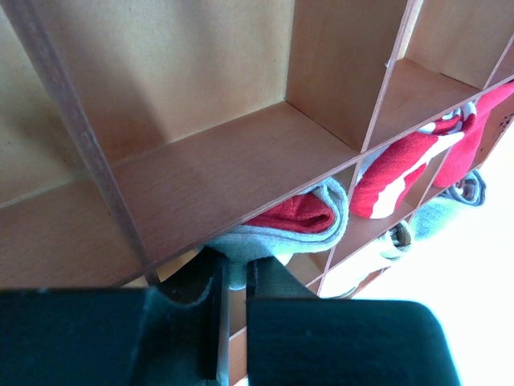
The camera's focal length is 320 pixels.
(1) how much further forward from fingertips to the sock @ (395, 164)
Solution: The sock @ (395, 164) is 2.3 centimeters ahead.
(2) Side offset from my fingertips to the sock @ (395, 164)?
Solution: Maybe 7.1 centimeters right.
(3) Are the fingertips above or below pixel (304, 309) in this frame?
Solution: The fingertips appear above pixel (304, 309) in the frame.
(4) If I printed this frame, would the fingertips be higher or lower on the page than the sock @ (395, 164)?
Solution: In the frame, the fingertips appear lower than the sock @ (395, 164).
